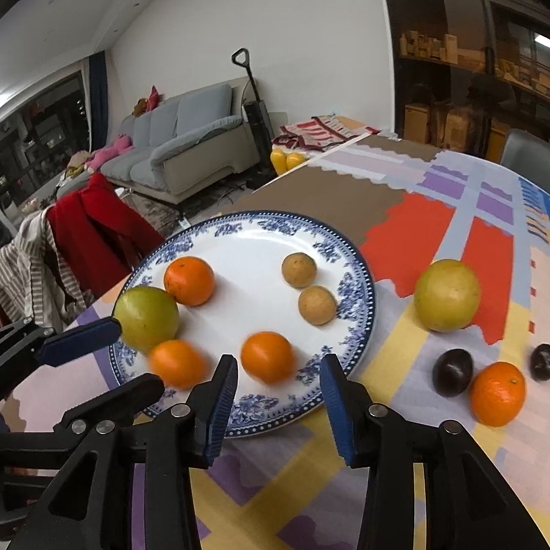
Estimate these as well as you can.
Starting at the small brown fruit seen at (315, 300) in the picture, which horizontal direction leads away from the larger orange seen at (491, 386), left or right?

Left.

If an outpainting tool extended the scene outward past the small brown fruit seen at (315, 300), away from the large yellow-green fruit seen at (447, 295), which border would grow, left or right?

Left.

If the camera panned right, would the large yellow-green fruit seen at (447, 295)'s distance from the centre of the view grow?

No.

